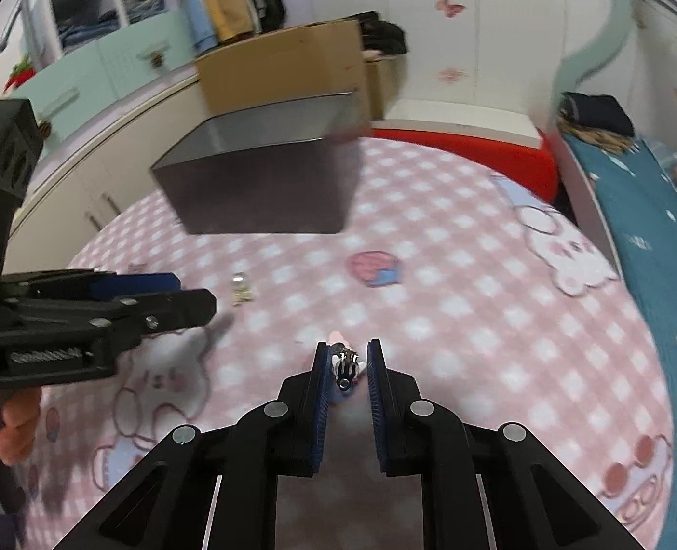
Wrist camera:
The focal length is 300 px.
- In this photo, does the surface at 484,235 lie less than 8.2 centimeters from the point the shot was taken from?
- No
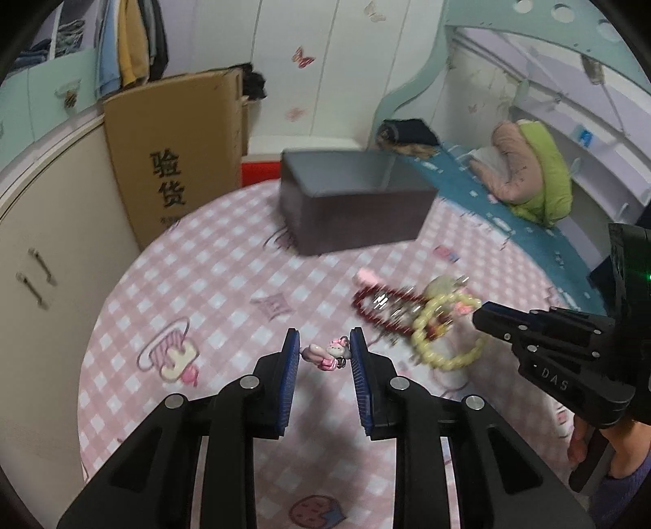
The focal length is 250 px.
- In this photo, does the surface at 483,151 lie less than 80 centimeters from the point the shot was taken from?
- No
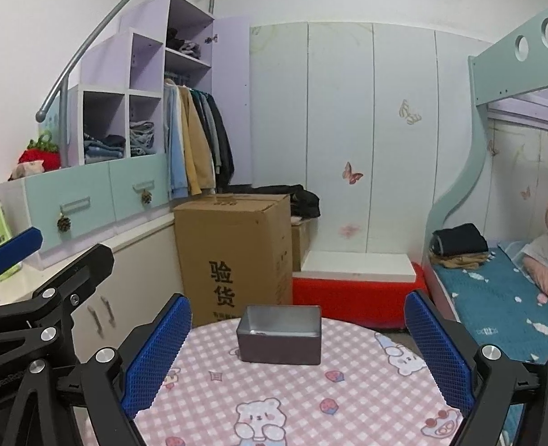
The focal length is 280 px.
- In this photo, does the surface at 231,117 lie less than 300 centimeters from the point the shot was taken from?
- Yes
